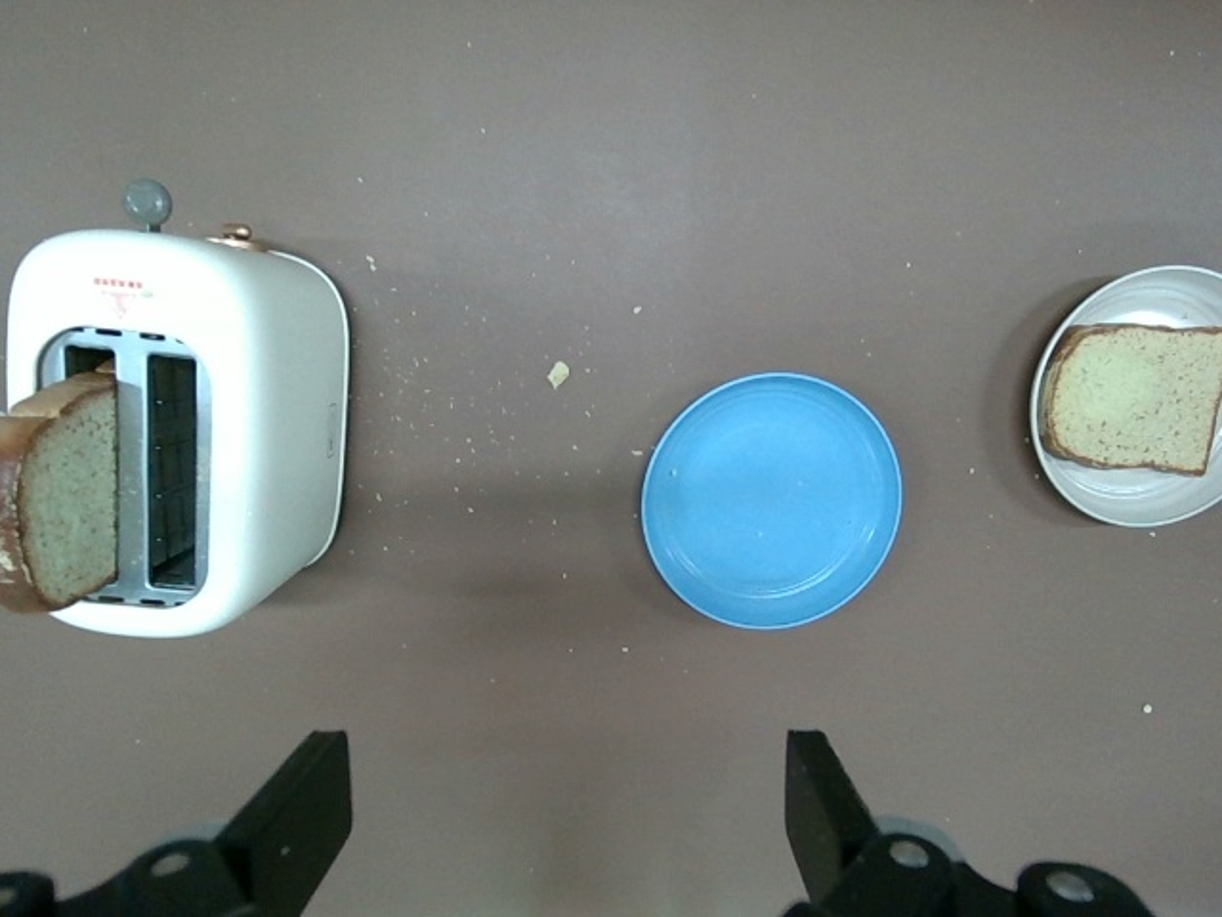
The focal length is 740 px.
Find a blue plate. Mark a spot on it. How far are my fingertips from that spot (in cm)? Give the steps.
Where the fingertips would meet: pixel (570, 746), depth: about 16.4 cm
Blue plate: pixel (770, 501), depth: about 57.5 cm
Ahead = object depth - fingertip depth = 57.5 - 16.4 = 41.1 cm
Right of the fingertips: about 12.9 cm
Down from the fingertips: about -3.5 cm
Total distance = sqrt(ahead^2 + right^2 + down^2) = sqrt(41.1^2 + 12.9^2 + (-3.5)^2) = 43.2 cm
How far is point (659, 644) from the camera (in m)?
0.598
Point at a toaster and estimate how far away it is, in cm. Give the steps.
Location: (222, 333)
Edges: (177, 237), (177, 635)
Size in the image = 635 - 237 = 398 px
Real size: about 21.5 cm
Depth = focal length * real size / size in the image = 740 * 21.5 / 398 = 40.0 cm
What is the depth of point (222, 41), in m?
0.501
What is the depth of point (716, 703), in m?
0.610
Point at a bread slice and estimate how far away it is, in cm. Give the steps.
Location: (1131, 400)
Edges: (1129, 467), (1133, 326)
Size in the image = sqrt((1133 - 1129)^2 + (467 - 326)^2) = 141 px
Real size: about 10.8 cm
Depth = focal length * real size / size in the image = 740 * 10.8 / 141 = 56.7 cm
